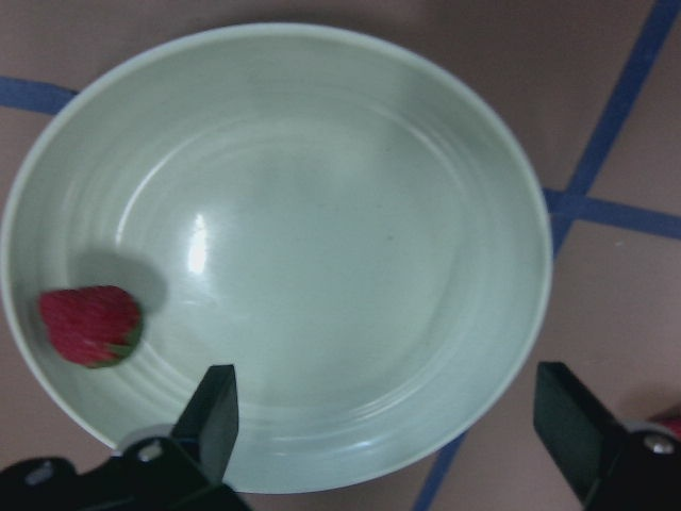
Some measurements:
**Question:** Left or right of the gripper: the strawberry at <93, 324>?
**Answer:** Looks like left.

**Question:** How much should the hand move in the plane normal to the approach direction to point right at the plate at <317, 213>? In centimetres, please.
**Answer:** Shift 2.4 centimetres to the left and 4.7 centimetres up.

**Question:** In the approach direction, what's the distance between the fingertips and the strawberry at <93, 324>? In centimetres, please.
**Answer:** About 2.6 centimetres, forward only.

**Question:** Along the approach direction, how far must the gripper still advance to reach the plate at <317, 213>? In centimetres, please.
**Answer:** 4.1 centimetres or so.

